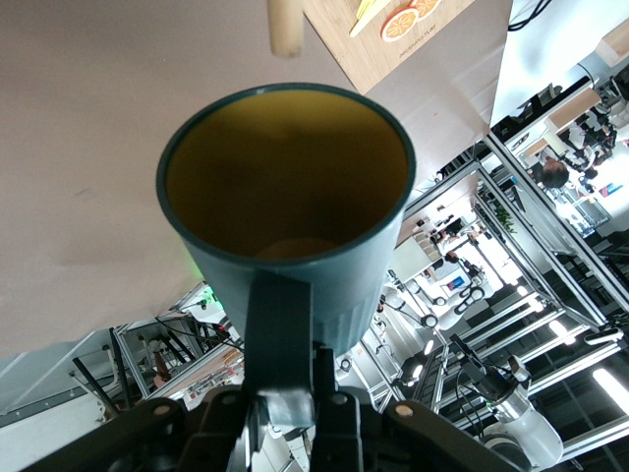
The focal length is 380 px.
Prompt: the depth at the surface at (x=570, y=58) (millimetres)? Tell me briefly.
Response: That's 1327 mm.

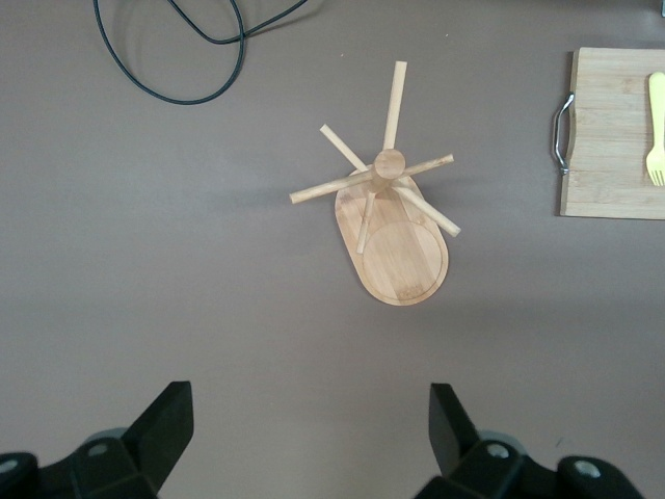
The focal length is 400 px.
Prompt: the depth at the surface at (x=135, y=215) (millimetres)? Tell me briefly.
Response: That's 615 mm.

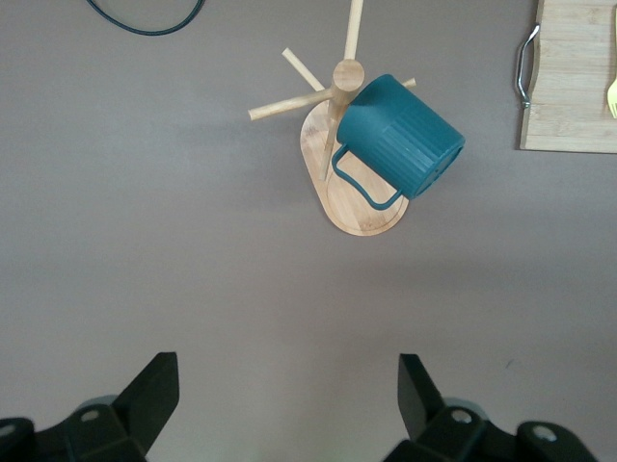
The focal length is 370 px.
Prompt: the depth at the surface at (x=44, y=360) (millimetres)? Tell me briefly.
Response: That's 642 mm.

